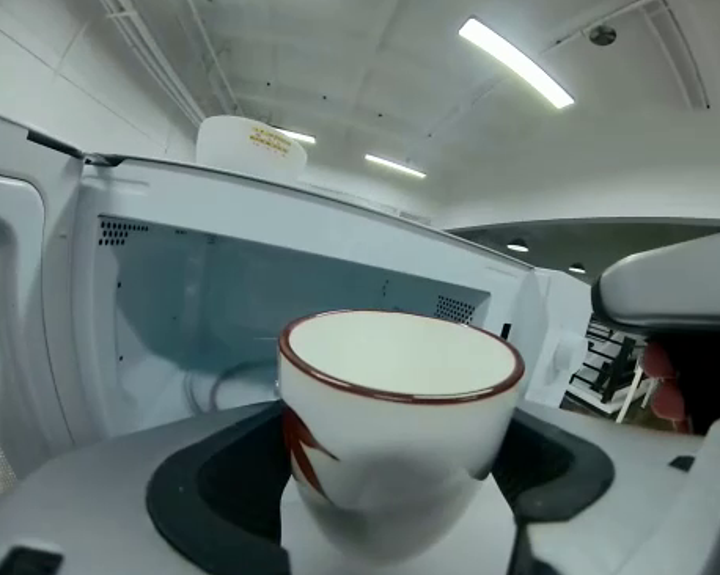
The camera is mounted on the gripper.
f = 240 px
Question: As seen in the photo, which lies farther from the camera: the spot at (494, 117) or the spot at (530, 362)?
Answer: spot at (494, 117)

Question: What depth does the camera see the spot at (312, 178) at, in feet? Leave out the unit.
Answer: 16.6

Question: Next: the spot at (422, 445) or the spot at (497, 110), which is closer to the camera?
Answer: spot at (422, 445)

